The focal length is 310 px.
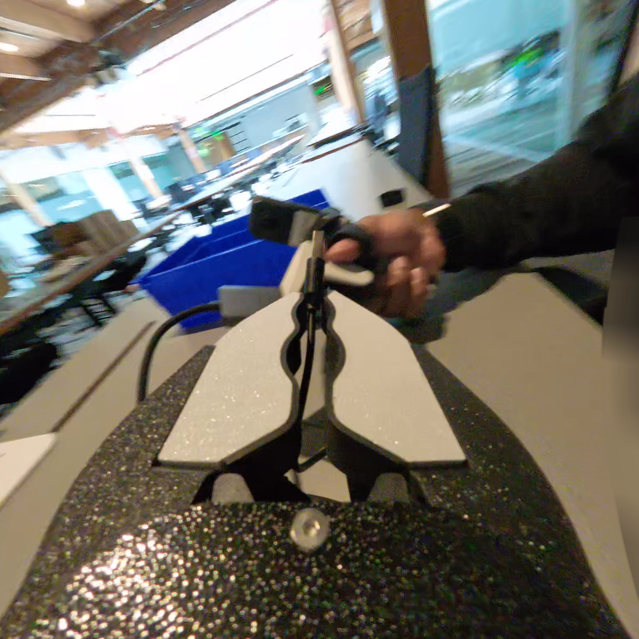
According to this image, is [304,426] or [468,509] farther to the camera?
[304,426]

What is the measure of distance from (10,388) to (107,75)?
553.7 cm

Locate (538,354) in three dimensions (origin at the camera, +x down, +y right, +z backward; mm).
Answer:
(26, 165, -235)

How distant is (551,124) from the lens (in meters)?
3.018

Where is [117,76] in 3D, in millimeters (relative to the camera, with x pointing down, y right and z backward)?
(-3903, -3245, -4844)

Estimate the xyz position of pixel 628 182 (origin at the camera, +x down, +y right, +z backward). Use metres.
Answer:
(-0.128, 0.288, -0.293)

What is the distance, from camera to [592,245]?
0.320 meters

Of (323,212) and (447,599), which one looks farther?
(323,212)

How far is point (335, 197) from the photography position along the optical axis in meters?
1.067

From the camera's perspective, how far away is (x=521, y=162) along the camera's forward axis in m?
2.994

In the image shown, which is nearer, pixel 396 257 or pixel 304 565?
pixel 304 565

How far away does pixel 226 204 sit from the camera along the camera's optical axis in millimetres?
4610

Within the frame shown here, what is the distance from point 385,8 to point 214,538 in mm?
1820

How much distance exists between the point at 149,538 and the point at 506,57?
510.7 centimetres

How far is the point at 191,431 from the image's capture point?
6.9cm

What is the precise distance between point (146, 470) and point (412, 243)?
271 mm

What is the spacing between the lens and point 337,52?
16.235 ft

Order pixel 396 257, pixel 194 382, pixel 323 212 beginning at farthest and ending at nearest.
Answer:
pixel 396 257 → pixel 323 212 → pixel 194 382

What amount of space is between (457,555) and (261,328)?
0.077 meters

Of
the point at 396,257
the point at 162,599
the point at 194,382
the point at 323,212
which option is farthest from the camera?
the point at 396,257

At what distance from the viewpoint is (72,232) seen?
2266mm

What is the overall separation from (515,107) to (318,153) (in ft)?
8.109

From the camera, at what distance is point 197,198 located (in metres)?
4.019
